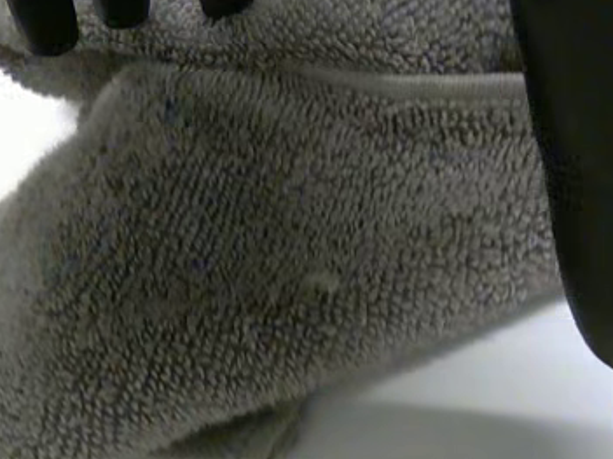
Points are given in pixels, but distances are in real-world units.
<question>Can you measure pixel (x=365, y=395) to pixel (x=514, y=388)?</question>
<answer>approximately 2.0 inches</answer>
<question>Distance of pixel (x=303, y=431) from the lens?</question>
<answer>approximately 9.7 inches</answer>
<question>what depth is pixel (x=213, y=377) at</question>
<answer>approximately 8.4 inches</answer>
